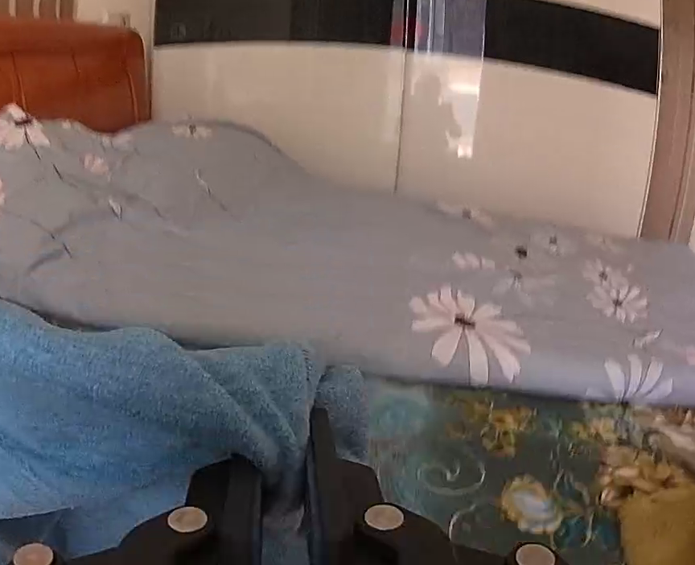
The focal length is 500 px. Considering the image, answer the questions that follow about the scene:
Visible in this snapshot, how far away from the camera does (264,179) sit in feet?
4.952

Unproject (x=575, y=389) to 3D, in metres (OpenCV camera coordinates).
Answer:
(0.329, 0.147, 0.639)

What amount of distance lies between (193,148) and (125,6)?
0.944 meters

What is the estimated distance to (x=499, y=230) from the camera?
1.333 metres

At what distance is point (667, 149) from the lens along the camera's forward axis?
1.718 m

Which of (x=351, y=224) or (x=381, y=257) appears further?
(x=351, y=224)

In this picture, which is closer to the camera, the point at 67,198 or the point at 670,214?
the point at 67,198

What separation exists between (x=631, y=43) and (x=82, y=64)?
2049 mm

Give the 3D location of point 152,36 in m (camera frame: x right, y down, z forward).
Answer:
(-0.814, -1.089, 1.844)

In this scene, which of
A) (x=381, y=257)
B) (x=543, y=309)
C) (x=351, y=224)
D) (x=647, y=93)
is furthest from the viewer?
(x=647, y=93)

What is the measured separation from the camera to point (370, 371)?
2.195 feet

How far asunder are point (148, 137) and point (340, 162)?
0.844 meters

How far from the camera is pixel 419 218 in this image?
52.78 inches

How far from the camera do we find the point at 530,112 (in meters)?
1.757

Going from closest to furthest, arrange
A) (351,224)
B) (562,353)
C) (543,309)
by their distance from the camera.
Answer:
(562,353) < (543,309) < (351,224)

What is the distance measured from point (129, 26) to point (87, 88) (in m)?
0.540

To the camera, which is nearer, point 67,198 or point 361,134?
point 67,198

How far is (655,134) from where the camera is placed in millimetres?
1698

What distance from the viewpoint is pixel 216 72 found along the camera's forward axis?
1870 mm

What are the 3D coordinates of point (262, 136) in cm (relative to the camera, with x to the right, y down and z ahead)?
(-30.2, -54.0, 174.8)

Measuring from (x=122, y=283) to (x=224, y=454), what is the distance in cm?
76.3

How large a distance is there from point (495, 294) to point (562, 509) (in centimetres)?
46.0

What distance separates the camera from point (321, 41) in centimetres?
178.0
